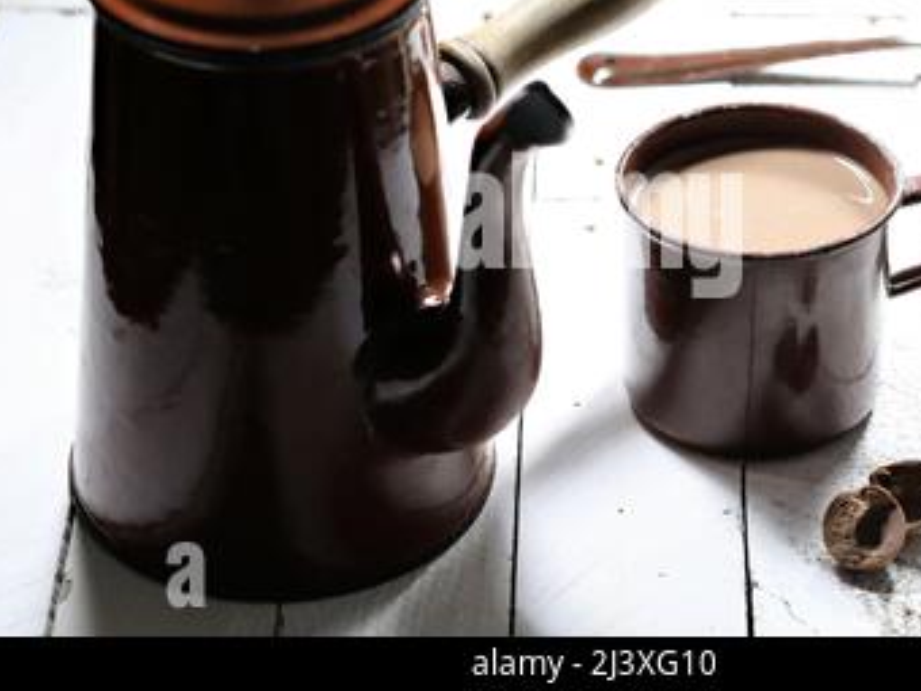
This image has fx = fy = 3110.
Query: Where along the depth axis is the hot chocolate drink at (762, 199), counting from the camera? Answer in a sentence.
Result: The range from the camera to the hot chocolate drink at (762, 199) is 935 millimeters.
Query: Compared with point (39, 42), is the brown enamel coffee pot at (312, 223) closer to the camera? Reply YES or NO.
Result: YES
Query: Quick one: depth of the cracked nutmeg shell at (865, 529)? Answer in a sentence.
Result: The camera is separated from the cracked nutmeg shell at (865, 529) by 923 millimeters.
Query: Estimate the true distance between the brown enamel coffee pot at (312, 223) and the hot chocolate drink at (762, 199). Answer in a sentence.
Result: A string stretched from the brown enamel coffee pot at (312, 223) to the hot chocolate drink at (762, 199) would measure 160 millimeters.
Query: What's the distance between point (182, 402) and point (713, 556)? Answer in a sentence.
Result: Measured in 3D, the distance from point (182, 402) to point (713, 556) is 169 millimeters.
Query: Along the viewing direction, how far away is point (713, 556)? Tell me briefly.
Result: Point (713, 556) is at a depth of 928 millimeters.
